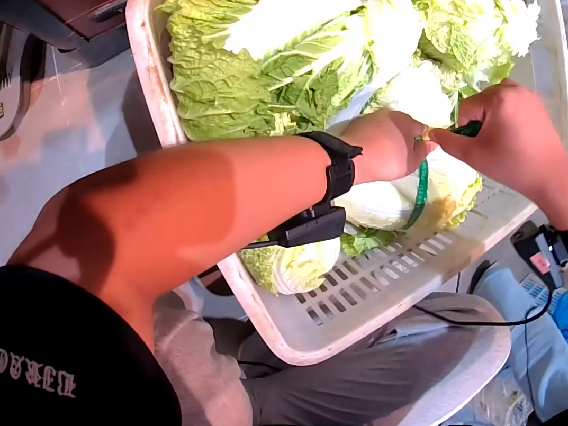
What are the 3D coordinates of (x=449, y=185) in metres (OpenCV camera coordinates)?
(0.206, -0.034, 0.368)

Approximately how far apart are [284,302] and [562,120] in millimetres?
569

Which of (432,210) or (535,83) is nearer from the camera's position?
(432,210)

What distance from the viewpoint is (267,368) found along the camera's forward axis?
1.911 feet

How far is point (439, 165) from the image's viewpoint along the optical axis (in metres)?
0.367

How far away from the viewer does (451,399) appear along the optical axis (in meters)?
0.358

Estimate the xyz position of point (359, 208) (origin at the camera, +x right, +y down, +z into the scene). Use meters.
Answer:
(0.092, -0.005, 0.386)

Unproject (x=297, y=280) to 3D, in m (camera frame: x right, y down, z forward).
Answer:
(0.014, 0.078, 0.375)

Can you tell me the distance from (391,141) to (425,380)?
31.1 cm

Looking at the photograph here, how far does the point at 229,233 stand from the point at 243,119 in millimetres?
99

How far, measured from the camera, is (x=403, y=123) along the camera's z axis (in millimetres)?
331

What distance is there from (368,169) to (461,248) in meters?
0.190

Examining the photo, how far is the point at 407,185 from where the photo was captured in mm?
368

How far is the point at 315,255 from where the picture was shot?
370 millimetres

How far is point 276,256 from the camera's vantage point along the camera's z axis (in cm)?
34.1

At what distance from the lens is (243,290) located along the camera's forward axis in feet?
0.932

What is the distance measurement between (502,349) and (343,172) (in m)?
0.358

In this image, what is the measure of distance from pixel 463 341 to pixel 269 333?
10.35 inches

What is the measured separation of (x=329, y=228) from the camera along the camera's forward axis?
28.9 centimetres
